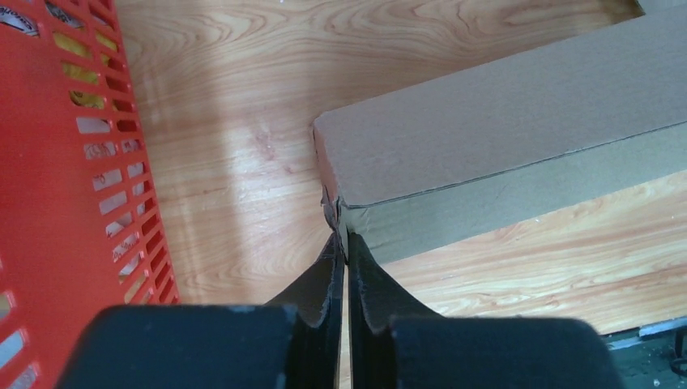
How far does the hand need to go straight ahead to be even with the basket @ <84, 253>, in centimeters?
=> 0.9 centimeters.
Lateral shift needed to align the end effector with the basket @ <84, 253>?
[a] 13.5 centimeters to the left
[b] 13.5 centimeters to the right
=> [a]
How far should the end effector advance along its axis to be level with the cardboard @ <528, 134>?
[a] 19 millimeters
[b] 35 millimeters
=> [b]
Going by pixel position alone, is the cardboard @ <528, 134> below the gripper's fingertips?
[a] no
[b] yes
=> [a]
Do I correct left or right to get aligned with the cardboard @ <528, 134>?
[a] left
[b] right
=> [b]
